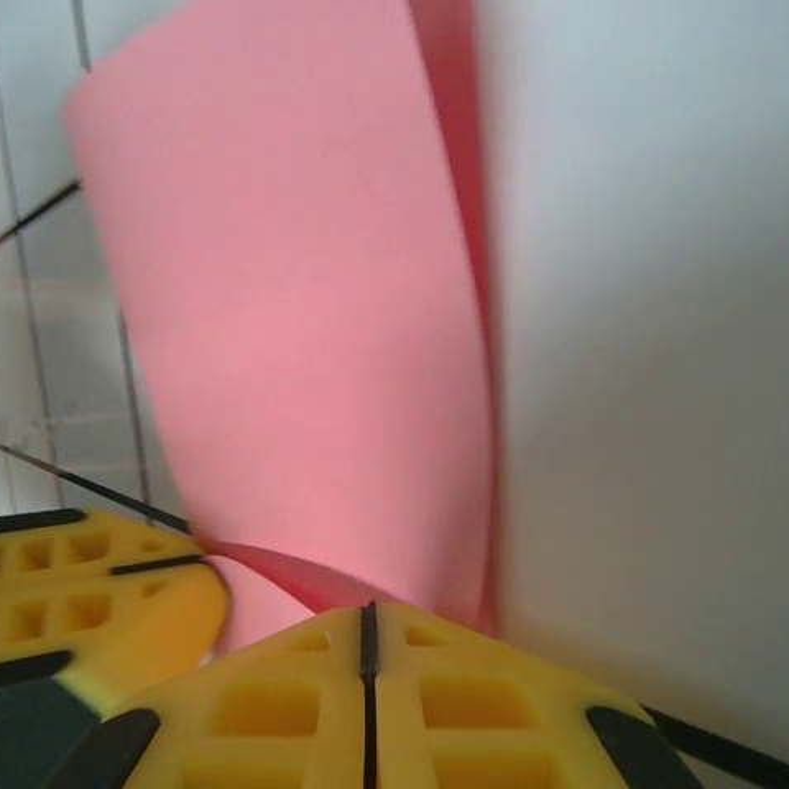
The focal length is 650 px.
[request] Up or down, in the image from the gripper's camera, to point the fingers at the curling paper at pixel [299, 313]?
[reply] up
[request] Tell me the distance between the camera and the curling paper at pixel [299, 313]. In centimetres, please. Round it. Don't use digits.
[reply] eleven centimetres
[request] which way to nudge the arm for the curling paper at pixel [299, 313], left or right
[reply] left
